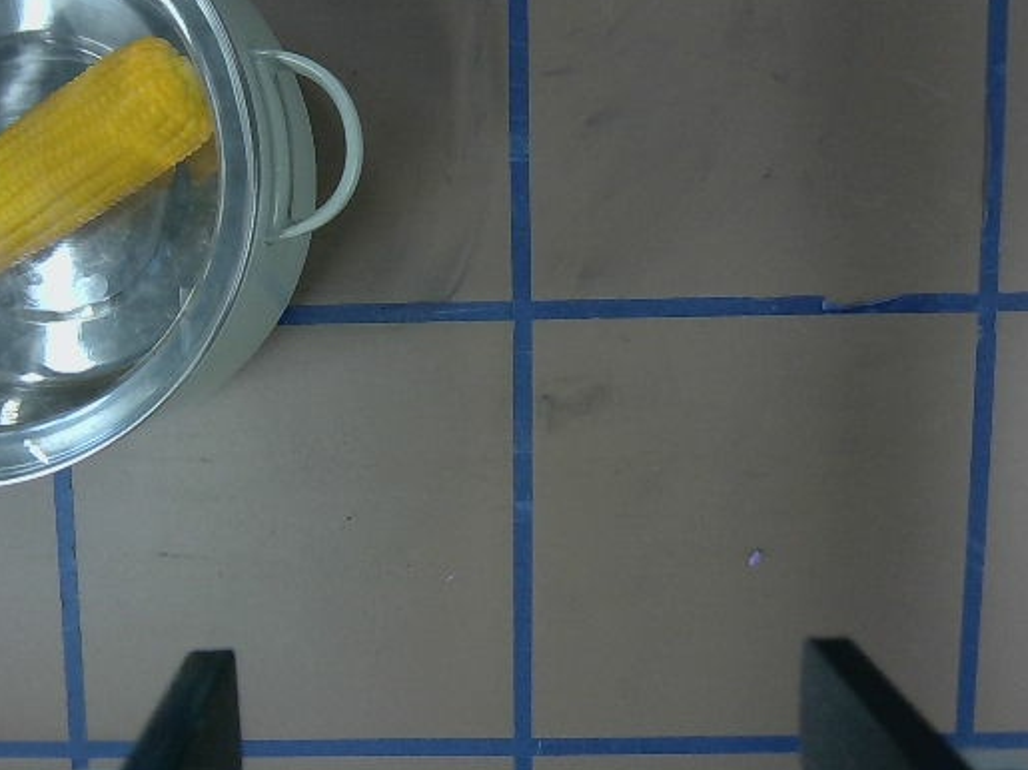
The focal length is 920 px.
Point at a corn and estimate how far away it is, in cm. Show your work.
Position in the image: (130, 118)
Endpoints: (29, 112), (97, 215)
Size in the image = √((97 - 29)² + (215 - 112)²) = 123 px
Actual size ≈ 4.9 cm
Depth = focal length × actual size / size in the image = 920 × 4.9 / 123 = 36.7 cm
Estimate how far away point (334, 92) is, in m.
0.35
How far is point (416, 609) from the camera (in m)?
0.49
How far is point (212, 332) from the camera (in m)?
0.35
